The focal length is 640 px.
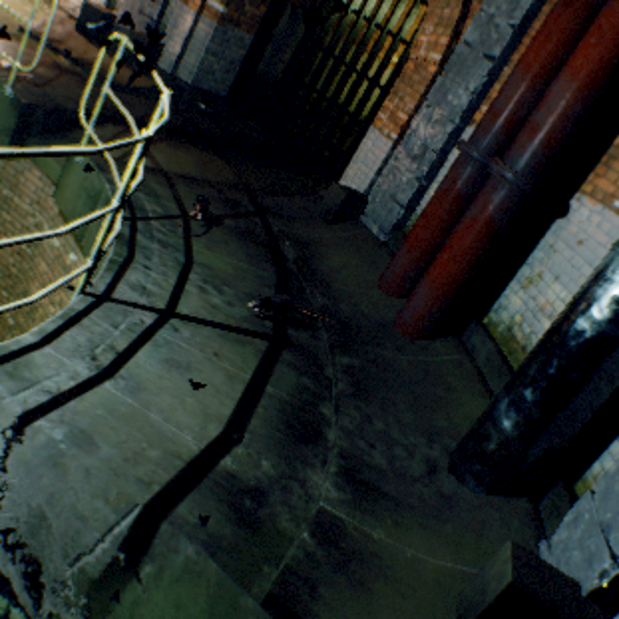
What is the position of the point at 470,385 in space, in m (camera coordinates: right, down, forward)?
(1.43, 0.67, 5.53)

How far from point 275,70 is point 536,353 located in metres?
10.0

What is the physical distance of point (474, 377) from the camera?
18.5ft

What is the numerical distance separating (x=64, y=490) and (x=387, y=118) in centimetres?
653

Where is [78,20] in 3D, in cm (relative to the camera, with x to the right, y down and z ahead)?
(-347, -437, 987)

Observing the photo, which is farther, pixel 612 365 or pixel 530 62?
pixel 530 62

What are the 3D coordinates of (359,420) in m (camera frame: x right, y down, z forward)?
(0.38, 0.82, 4.66)

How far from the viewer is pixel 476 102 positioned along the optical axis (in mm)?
7211

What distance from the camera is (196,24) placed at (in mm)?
10031

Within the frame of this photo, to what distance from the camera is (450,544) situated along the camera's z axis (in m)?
3.75

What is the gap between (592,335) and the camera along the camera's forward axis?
3.79 metres

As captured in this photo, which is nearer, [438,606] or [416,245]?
[438,606]

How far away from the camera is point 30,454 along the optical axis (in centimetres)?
313

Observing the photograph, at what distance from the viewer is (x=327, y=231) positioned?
7.96 m

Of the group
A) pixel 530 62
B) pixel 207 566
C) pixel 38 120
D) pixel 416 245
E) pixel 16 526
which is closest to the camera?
pixel 16 526

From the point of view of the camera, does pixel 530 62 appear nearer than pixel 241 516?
No

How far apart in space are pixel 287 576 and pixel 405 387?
2577mm

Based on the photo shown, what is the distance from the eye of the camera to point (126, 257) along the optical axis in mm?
5231

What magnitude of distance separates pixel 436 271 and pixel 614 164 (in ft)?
5.87

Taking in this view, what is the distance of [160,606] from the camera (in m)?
2.82

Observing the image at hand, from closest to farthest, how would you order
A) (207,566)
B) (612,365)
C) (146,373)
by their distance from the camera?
(207,566)
(612,365)
(146,373)

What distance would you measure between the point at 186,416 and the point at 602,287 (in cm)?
265

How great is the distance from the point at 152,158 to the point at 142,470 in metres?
5.76
